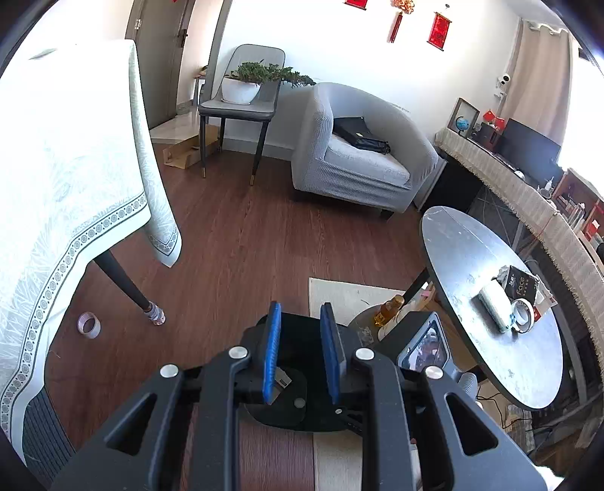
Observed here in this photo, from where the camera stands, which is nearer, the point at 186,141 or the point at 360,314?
the point at 360,314

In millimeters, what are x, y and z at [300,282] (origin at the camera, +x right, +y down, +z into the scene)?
(3, 121, 873)

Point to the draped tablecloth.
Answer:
(68, 181)

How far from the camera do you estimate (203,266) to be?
0.813 m

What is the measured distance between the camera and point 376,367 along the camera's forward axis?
69 millimetres

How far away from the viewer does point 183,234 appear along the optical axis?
0.893 m

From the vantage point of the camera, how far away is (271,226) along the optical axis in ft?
3.498

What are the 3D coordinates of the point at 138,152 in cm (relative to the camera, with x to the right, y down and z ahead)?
(-24.3, -14.8, 26.4)

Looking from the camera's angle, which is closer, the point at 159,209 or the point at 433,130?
the point at 159,209

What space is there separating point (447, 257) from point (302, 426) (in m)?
0.532

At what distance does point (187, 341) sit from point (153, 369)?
146mm

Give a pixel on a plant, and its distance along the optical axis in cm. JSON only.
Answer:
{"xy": [241, 102], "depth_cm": 106.9}

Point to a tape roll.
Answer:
[522,313]

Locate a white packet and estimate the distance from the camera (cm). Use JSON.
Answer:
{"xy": [494, 305], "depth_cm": 22.4}

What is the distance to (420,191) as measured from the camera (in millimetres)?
1619

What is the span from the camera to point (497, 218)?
49.78 inches

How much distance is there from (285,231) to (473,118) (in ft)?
5.865

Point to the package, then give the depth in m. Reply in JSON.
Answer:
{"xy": [282, 380], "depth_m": 0.574}

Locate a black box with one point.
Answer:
(522,283)

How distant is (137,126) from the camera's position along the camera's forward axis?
0.238 m

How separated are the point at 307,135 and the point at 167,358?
1.023m

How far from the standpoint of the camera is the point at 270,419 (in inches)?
19.11
